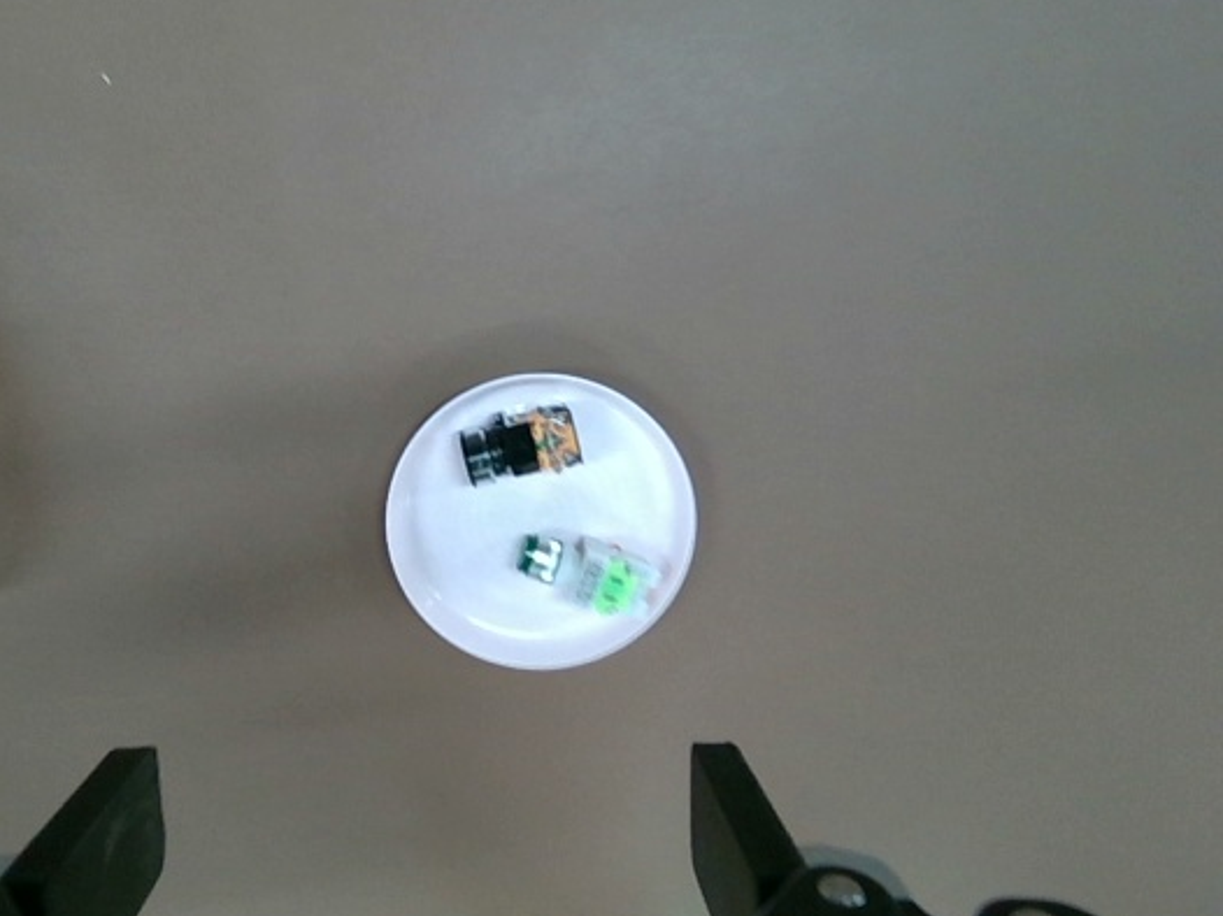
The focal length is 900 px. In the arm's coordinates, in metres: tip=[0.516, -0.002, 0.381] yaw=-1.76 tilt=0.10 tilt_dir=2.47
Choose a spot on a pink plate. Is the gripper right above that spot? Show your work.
Pink plate: pixel (431, 570)
Spot straight below the gripper: (489, 404)
Error right in the picture: about -0.036 m
Error up in the picture: about -0.103 m
Picture right, in the arm's axes = (cos(yaw), sin(yaw)) = (cos(-1.76), sin(-1.76)) = (-0.188, -0.982)
Picture up, in the arm's axes = (-sin(yaw), cos(yaw)) = (0.982, -0.188)
Move = error right * picture right + error up * picture up = -0.036 * (-0.188, -0.982) + (-0.103) * (0.982, -0.188) = (-0.094, 0.055) m
Goal = tip + move = (0.516, -0.002) + (-0.094, 0.055) = (0.422, 0.053) m
Length of the move = sqrt((-0.094)^2 + 0.055^2) = 0.109 m
Lined up (within 0.02 m)? 0.109 >= 0.02, so no
